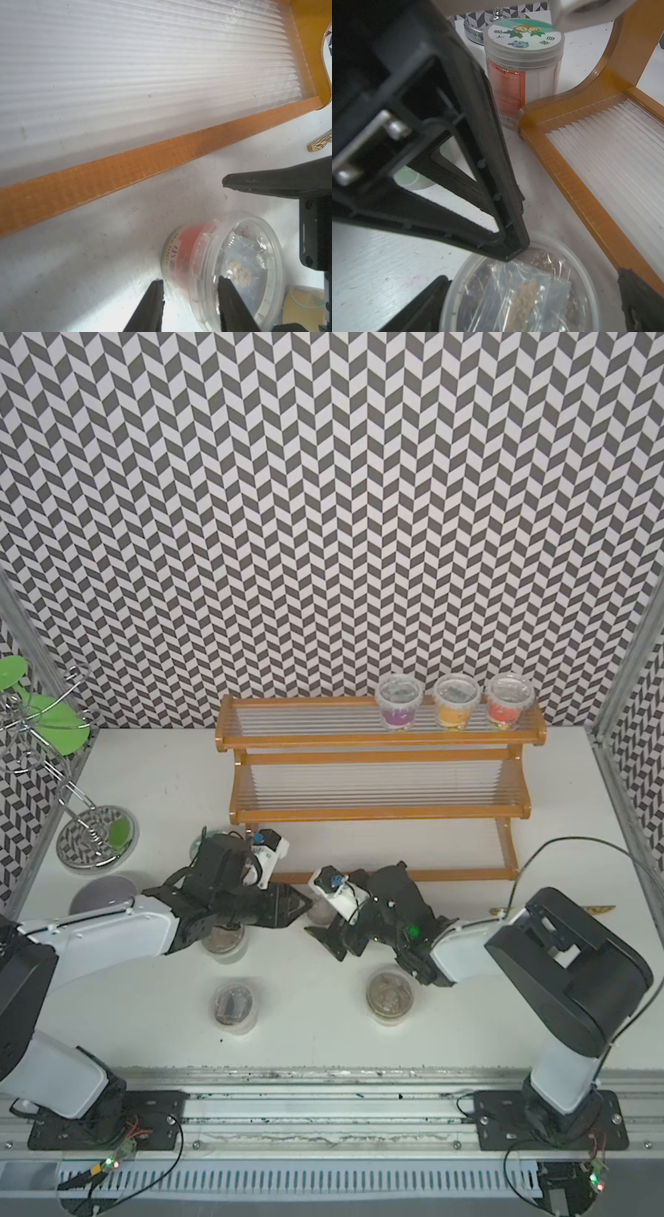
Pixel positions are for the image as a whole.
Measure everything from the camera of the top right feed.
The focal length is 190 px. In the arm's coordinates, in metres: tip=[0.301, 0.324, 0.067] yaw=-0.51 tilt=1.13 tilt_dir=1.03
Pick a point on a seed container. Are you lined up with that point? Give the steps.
Seed container: pixel (519, 300)
Spot straight below the gripper: (529, 279)
Offset right in the picture ~ -0.005 m
Offset up in the picture ~ -0.009 m
Picture right, in the arm's axes = (cos(yaw), sin(yaw)) = (cos(-0.51), sin(-0.51)) = (0.873, -0.488)
Picture up, in the arm's axes = (-sin(yaw), cos(yaw)) = (0.488, 0.873)
Move = offset right * picture right + offset up * picture up = -0.005 * (0.873, -0.488) + (-0.009) * (0.488, 0.873) = (-0.009, -0.005) m
Target = tip + move = (0.301, 0.324) + (-0.009, -0.005) = (0.292, 0.319) m
Distance to move = sqrt((-0.009)**2 + (-0.005)**2) = 0.010 m
Lined up (within 0.02 m)? 0.010 < 0.02, so yes
